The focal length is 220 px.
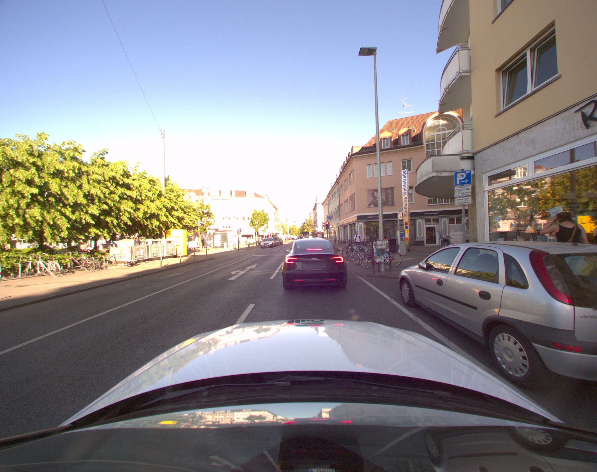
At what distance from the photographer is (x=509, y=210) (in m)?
8.21

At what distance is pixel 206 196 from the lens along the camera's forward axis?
7806 centimetres

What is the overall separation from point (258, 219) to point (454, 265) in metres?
43.3

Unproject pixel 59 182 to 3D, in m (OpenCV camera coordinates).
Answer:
(-12.26, -2.61, 11.24)

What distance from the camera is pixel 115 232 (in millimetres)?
14226

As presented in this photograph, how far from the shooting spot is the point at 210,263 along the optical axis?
50.0 ft

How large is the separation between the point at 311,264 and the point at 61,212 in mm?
13569

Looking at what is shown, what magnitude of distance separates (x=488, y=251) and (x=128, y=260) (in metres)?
17.4

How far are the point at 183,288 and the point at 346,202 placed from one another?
98.1ft

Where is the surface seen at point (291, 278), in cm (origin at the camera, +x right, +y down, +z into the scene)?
(-29, 114, 581)

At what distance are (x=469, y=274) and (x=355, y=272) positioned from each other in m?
6.19

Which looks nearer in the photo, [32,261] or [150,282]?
[150,282]

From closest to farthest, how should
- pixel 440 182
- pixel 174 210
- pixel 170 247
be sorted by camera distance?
1. pixel 440 182
2. pixel 170 247
3. pixel 174 210

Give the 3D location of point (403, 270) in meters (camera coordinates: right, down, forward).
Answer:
(2.24, 0.80, 4.99)

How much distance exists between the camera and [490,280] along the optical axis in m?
2.61

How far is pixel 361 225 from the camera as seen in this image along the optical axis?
88.7 ft

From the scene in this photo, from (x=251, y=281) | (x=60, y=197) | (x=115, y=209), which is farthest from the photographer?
(x=115, y=209)

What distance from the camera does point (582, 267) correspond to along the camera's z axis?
2.14m

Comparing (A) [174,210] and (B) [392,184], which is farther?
(B) [392,184]

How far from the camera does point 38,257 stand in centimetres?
1053

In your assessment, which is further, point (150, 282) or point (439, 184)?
point (439, 184)

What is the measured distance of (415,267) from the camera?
446 cm

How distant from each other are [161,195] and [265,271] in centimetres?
1398
